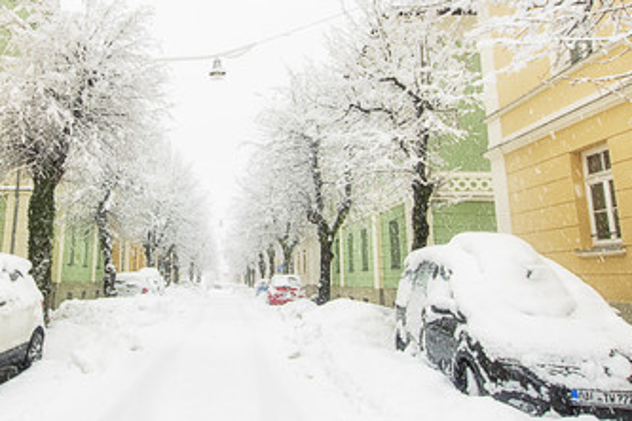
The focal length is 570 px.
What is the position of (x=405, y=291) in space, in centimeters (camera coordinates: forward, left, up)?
(1032, -138, -127)

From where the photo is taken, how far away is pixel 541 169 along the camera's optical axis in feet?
41.8

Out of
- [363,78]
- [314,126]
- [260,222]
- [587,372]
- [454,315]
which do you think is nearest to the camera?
[587,372]

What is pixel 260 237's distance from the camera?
44381mm

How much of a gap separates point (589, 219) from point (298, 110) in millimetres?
11071

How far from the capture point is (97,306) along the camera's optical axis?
1638 cm

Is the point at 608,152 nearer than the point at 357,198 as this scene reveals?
Yes

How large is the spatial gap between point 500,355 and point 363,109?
7749mm

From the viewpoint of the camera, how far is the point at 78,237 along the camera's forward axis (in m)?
28.2

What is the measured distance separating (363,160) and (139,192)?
41.6 feet

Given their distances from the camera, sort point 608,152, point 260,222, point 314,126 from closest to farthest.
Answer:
1. point 608,152
2. point 314,126
3. point 260,222

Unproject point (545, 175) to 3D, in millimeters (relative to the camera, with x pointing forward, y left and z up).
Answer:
(12597, -4427, 814)

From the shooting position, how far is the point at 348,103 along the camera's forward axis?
14613 millimetres

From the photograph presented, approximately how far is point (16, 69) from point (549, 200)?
38.2 feet

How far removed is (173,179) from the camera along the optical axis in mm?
40051

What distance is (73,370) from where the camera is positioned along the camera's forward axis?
8229 mm

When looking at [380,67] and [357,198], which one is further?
[357,198]

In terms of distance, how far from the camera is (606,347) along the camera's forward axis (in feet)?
22.7

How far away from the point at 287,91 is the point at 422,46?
9031 millimetres

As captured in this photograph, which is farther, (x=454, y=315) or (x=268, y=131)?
(x=268, y=131)

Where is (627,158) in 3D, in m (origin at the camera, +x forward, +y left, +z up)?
(10.16, -4.75, 0.93)

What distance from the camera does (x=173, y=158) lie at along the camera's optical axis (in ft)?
136

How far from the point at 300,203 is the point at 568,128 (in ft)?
40.9
